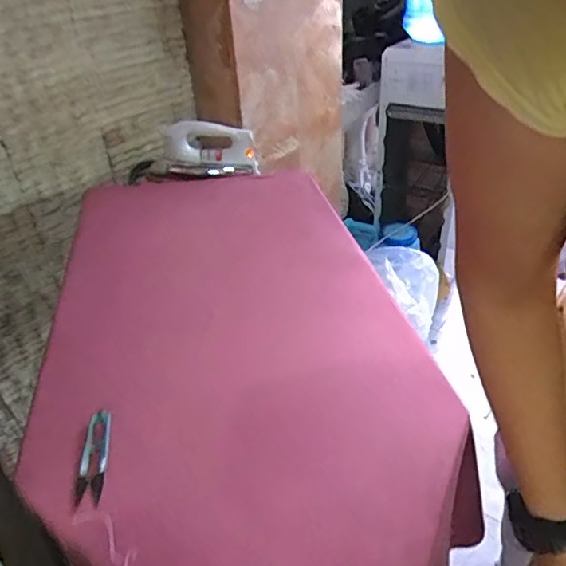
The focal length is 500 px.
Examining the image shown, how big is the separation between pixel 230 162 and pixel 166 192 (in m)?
0.190

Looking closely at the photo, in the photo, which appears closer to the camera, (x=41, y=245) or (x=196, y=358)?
(x=196, y=358)

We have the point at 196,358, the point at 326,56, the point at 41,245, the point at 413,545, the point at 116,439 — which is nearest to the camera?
the point at 413,545

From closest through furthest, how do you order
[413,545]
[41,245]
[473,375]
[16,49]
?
1. [413,545]
2. [16,49]
3. [41,245]
4. [473,375]

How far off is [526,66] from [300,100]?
114.3cm

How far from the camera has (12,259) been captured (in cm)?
101.0

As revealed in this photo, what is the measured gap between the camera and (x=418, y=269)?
1421 millimetres

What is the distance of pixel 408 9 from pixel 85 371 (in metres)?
1.544

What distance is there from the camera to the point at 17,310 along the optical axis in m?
1.050

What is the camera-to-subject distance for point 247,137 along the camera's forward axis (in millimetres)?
1069

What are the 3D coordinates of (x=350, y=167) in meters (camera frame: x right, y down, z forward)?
(0.282, -0.482, 2.072)

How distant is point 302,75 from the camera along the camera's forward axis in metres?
1.267

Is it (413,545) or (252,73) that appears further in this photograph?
(252,73)

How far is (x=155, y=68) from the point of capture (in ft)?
3.768

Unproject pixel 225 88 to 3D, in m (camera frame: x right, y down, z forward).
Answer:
(-0.143, -0.481, 1.227)

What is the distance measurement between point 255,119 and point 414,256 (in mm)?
617

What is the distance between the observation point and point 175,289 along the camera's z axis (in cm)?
69.9

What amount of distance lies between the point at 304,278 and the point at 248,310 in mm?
115

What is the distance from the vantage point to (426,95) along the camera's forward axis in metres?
1.827

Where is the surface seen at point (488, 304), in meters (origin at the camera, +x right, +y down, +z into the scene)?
(0.162, 0.017, 0.392)

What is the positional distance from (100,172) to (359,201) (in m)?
1.200

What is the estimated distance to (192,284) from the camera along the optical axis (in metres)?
0.714

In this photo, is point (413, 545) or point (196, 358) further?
point (196, 358)
